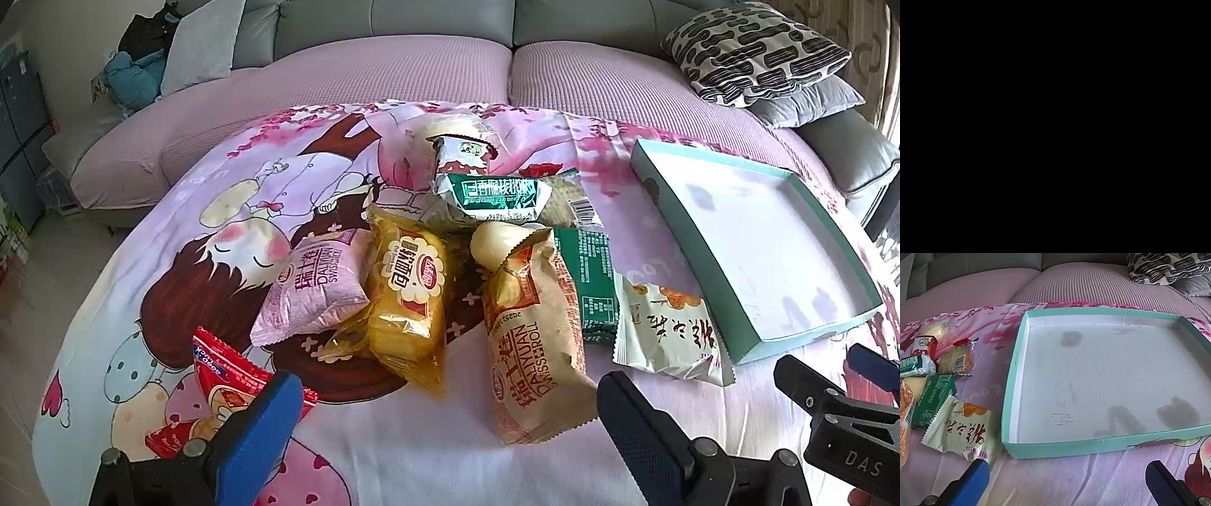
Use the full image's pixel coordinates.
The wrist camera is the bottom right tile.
From the lens, the shallow teal box at (x=1124, y=440) is about 0.134m away.
When the spot at pixel (x=987, y=433) and the spot at pixel (x=997, y=497) are compared by camera distance, the farther is the spot at pixel (x=987, y=433).
A straight line from the pale pack at (x=964, y=431) to the spot at pixel (x=1123, y=290) would be 0.480m long.
Between the spot at pixel (x=1067, y=479) and the spot at pixel (x=1123, y=290), the one lying at greater depth is the spot at pixel (x=1123, y=290).
